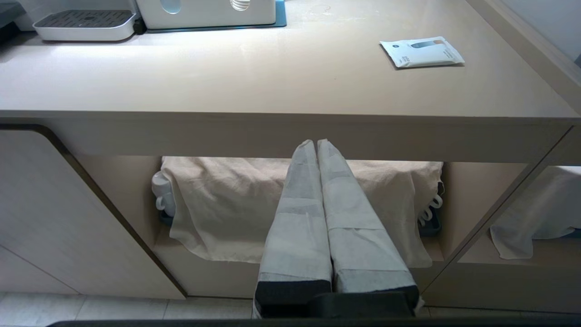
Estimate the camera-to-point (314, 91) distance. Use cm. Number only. 45.6
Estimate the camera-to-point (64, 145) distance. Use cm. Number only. 51.3
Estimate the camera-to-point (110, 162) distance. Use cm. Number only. 61.9
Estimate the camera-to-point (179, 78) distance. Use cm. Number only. 49.0
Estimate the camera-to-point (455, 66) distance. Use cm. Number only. 50.0
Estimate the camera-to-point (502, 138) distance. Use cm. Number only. 43.9
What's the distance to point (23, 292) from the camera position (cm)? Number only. 112.8
